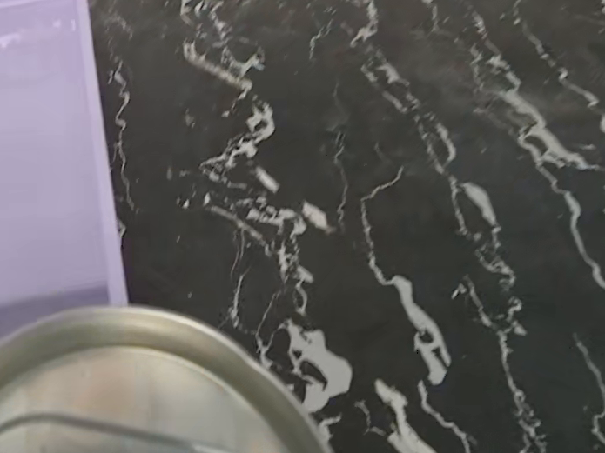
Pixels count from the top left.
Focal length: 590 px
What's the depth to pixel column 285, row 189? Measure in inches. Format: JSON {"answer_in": 13.6}
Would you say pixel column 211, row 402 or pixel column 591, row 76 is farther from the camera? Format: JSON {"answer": "pixel column 591, row 76"}
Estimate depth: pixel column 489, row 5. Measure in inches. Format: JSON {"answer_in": 17.9}
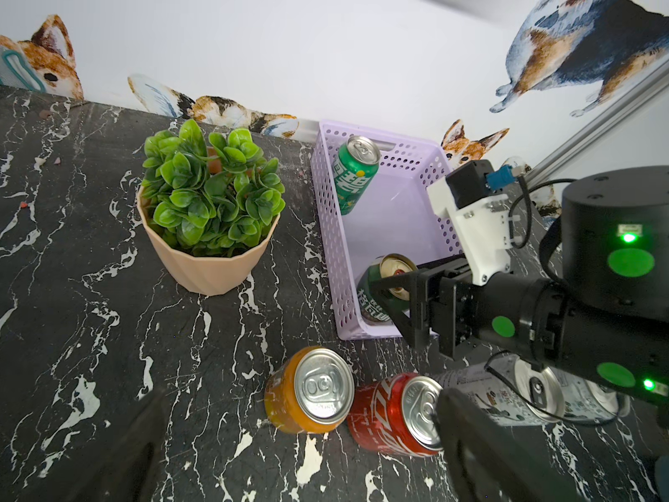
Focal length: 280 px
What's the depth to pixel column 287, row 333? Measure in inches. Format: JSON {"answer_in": 14.3}
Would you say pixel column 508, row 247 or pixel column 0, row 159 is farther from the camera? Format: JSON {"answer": "pixel column 0, row 159"}
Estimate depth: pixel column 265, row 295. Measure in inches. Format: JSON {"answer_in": 14.7}
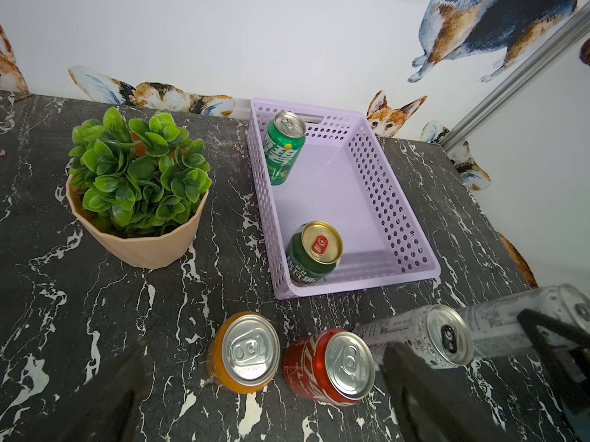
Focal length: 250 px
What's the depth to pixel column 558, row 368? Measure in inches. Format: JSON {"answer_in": 11.0}
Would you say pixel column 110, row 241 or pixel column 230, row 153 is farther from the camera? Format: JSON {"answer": "pixel column 230, row 153"}
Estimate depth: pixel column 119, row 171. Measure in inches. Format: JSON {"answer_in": 8.3}
